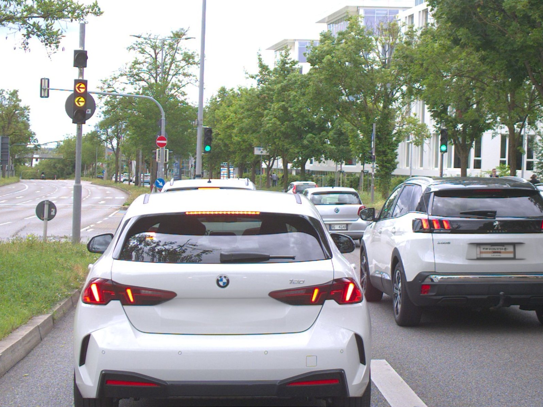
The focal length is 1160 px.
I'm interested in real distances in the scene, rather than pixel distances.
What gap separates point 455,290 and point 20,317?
13.8 feet

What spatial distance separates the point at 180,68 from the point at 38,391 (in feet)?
223

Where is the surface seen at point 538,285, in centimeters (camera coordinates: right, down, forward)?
(251, 76, 1096)

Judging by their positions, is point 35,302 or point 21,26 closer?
point 35,302

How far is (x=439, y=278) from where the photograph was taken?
11.1 m

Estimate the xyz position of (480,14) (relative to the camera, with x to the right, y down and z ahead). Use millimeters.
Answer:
(5785, -5212, 32334)

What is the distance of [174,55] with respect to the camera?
76.6 metres

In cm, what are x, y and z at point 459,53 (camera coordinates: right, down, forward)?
(619, -492, 3853)

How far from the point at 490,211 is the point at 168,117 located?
5444 cm

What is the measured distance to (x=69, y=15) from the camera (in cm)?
1560

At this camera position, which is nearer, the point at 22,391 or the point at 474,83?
the point at 22,391

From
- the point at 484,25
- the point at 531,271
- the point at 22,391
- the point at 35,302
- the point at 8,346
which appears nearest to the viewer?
the point at 22,391

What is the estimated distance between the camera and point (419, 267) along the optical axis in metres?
12.1

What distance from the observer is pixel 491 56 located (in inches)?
1382

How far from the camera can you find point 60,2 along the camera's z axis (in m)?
15.4

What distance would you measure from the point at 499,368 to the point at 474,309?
47.9 inches

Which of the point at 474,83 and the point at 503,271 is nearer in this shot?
the point at 503,271

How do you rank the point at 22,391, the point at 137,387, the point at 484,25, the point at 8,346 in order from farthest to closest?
the point at 484,25 > the point at 8,346 > the point at 22,391 > the point at 137,387

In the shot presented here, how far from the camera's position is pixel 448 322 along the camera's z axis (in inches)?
452

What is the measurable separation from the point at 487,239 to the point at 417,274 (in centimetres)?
116

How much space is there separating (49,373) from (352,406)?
350 cm

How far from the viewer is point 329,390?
6.48 meters

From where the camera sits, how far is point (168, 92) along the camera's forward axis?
65.5m
